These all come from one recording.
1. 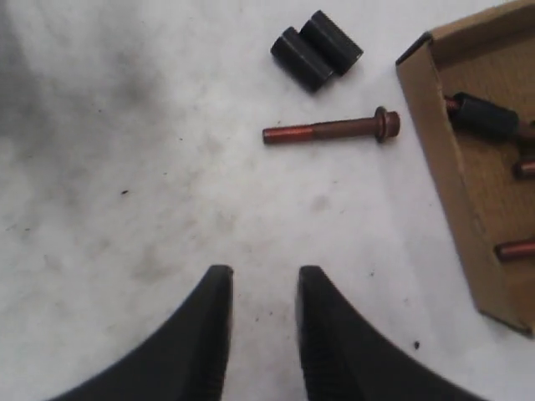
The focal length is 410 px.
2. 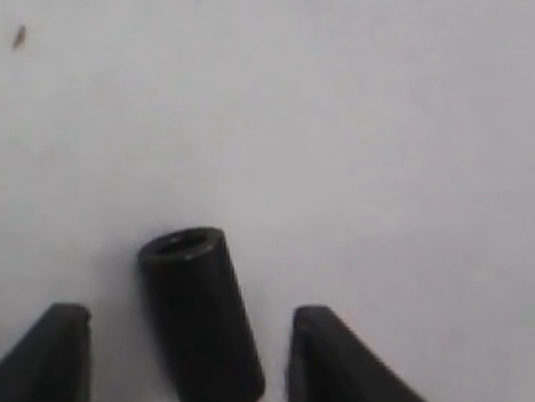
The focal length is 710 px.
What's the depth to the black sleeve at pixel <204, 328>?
142 millimeters

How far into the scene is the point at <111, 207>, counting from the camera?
145 millimeters

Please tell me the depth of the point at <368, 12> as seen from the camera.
170 millimeters

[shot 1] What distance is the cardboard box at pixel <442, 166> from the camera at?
223 millimeters

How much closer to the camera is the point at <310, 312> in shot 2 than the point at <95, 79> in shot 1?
106 millimeters

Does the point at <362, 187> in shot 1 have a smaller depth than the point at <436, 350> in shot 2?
No

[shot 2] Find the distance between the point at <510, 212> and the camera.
199 millimeters

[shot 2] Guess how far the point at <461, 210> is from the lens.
191 millimeters

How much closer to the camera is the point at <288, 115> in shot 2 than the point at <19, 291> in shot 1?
46 millimeters

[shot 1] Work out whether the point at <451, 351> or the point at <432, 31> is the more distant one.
The point at <451, 351>

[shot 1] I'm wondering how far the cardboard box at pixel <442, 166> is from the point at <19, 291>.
230 millimeters

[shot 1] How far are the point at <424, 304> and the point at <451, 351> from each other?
31 millimeters

